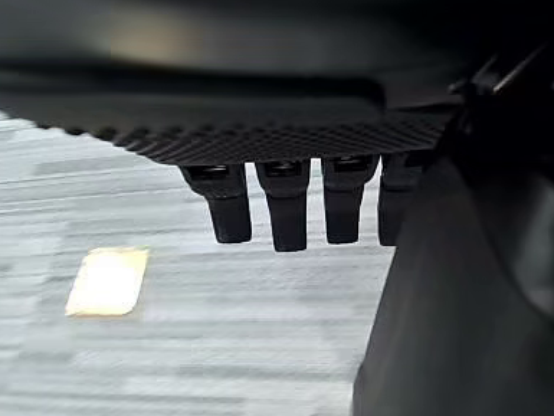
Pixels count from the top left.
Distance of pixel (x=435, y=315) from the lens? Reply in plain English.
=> The photo places pixel (x=435, y=315) at a depth of 6.5 centimeters.
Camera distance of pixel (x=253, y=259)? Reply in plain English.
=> From the viewpoint of this photo, pixel (x=253, y=259) is 70.4 centimeters away.
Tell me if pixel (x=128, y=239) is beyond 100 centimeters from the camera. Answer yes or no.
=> No.
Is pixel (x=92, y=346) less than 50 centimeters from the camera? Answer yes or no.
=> No.
